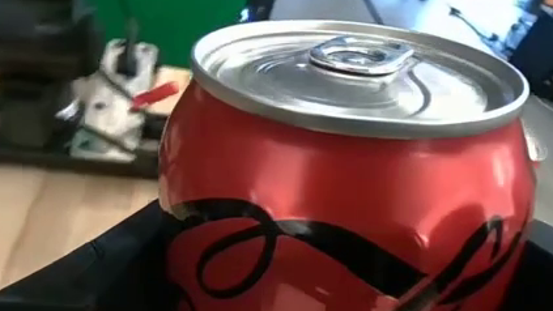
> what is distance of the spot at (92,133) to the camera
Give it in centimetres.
37.1 cm
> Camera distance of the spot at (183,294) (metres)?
0.075 m
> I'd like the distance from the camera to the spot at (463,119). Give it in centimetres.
6.4 cm
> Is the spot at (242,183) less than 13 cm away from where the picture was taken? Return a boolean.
true
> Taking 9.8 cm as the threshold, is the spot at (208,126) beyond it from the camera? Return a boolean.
false
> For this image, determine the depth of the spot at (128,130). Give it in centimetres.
38.7 cm
